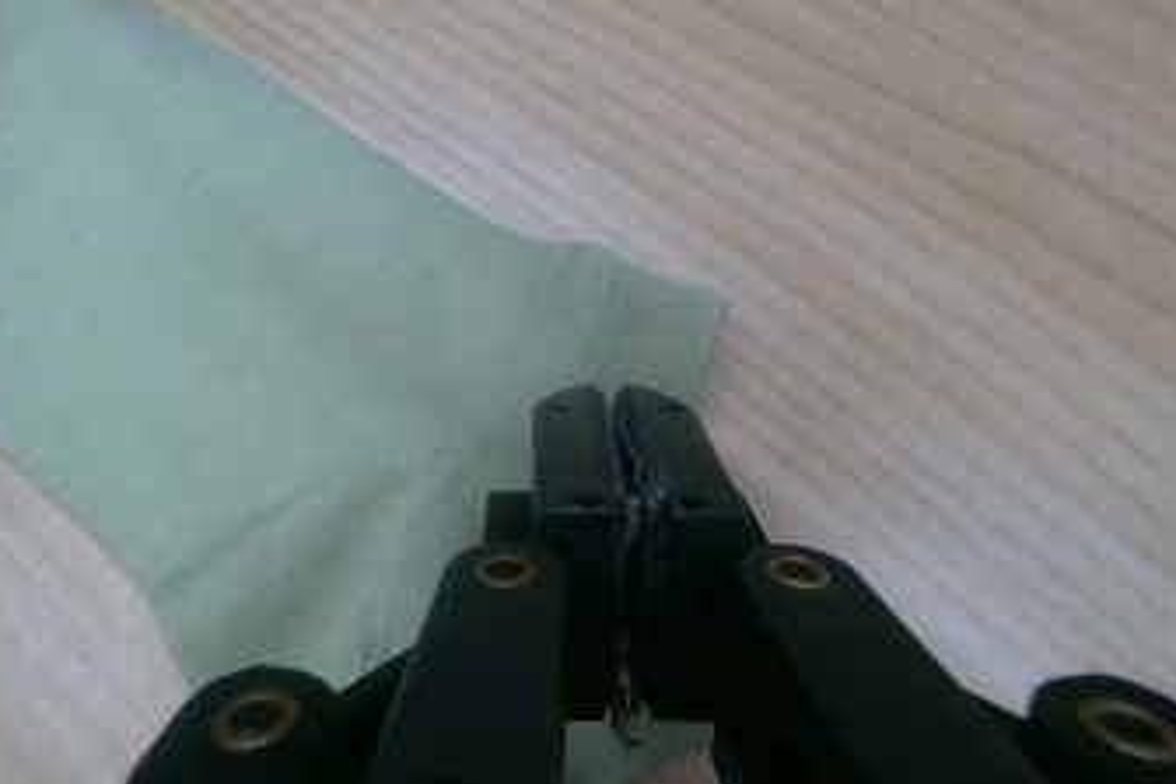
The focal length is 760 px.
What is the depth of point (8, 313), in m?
0.122
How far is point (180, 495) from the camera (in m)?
0.095
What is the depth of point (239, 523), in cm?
9.3
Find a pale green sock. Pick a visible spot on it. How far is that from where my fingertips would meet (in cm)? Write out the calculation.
Where the fingertips would meet: pixel (590, 478), depth: about 11.2 cm
Pale green sock: pixel (239, 337), depth: about 10.3 cm
Ahead = object depth - fingertip depth = 10.3 - 11.2 = -0.9 cm
Right of the fingertips: about -4.8 cm
Down from the fingertips: about -2.0 cm
Total distance = sqrt(ahead^2 + right^2 + down^2) = sqrt((-0.9)^2 + (-4.8)^2 + (-2.0)^2) = 5.3 cm
